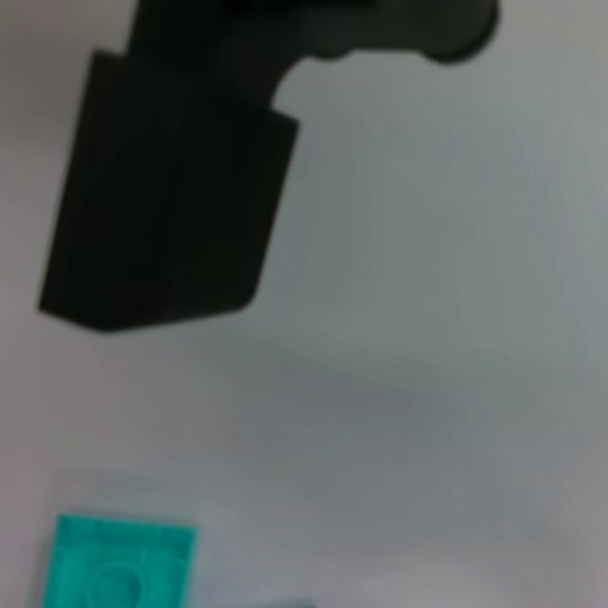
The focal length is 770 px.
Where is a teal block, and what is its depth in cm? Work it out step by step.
Position in the image: (108, 563)
Endpoints: (50, 560), (188, 573)
Apparent size = √((188 - 50)² + (573 - 560)²) = 139 px
Actual size ≈ 3.2 cm
Distance from the camera = focal length · actual size / apparent size = 770 · 3.2 / 139 = 17.7 cm
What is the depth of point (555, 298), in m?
0.210
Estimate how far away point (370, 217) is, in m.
0.212
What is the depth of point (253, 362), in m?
0.201
